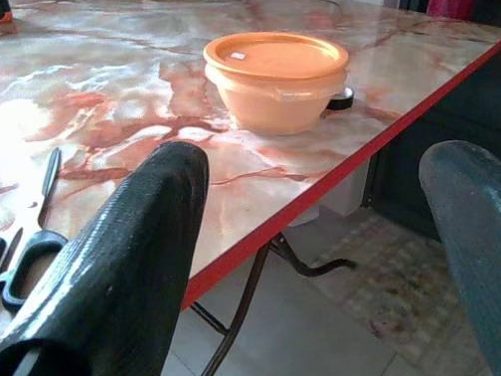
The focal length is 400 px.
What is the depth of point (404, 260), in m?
1.10
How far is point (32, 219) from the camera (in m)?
0.23
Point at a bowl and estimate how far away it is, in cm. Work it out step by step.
Location: (274, 81)
Edges: (212, 83), (344, 83)
Span in pixels = 344 - 212 = 132 px
True span ~ 10.8 cm
Depth = focal length * true span / span in pixels = 400 * 10.8 / 132 = 32.7 cm
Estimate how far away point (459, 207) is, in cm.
8.4
